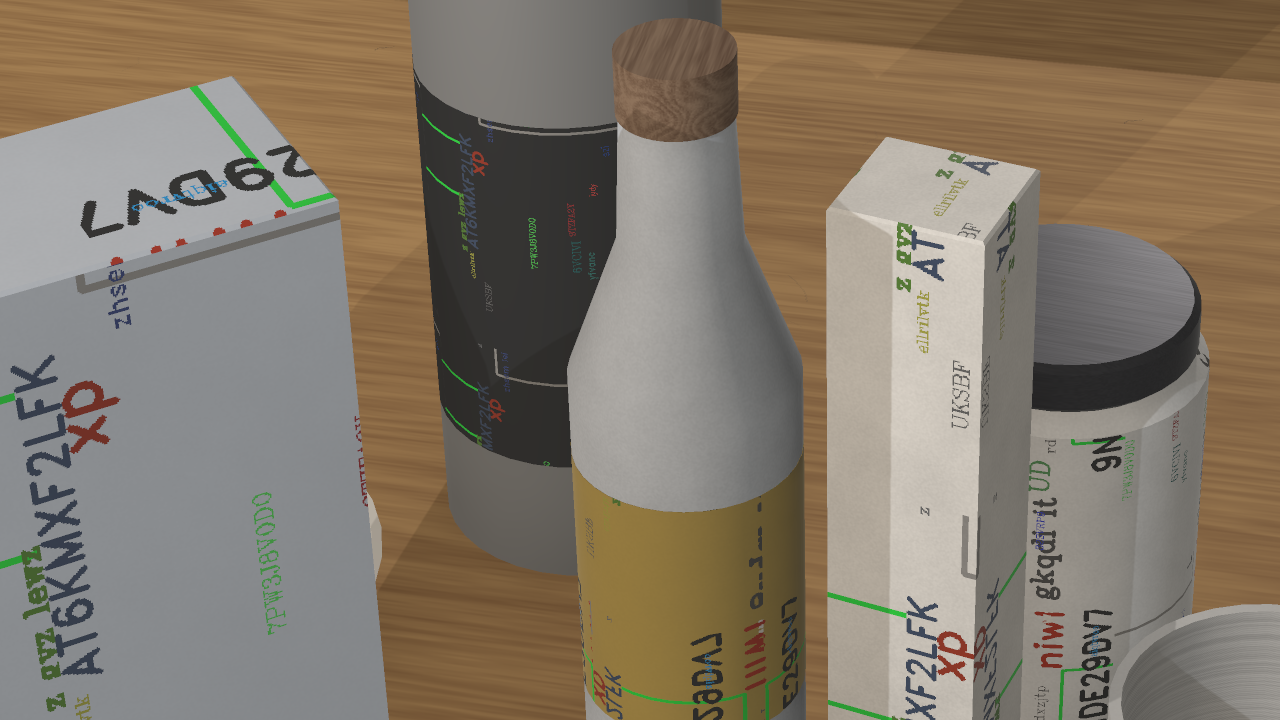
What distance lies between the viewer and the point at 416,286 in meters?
1.172

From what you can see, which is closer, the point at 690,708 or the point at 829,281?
the point at 829,281

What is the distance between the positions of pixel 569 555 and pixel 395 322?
5.95 inches

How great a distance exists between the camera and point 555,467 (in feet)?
3.339

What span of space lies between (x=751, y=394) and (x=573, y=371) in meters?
0.048

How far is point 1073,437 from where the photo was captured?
2.990 ft

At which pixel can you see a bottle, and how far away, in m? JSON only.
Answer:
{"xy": [686, 416], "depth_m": 0.859}

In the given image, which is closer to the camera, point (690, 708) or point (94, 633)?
point (94, 633)

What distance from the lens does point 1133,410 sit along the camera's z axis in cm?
91.5

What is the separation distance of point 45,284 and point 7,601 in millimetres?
70

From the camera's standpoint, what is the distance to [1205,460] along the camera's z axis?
107.7 centimetres

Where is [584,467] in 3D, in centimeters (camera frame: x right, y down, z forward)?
(-1.4, 2.7, 88.4)

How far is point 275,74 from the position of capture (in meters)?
1.294

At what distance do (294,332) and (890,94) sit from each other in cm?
61.6

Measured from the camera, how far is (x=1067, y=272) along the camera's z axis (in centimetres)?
94.0

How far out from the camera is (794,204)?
1207 millimetres

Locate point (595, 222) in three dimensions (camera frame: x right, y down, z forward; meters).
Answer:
(-0.012, -0.038, 0.970)
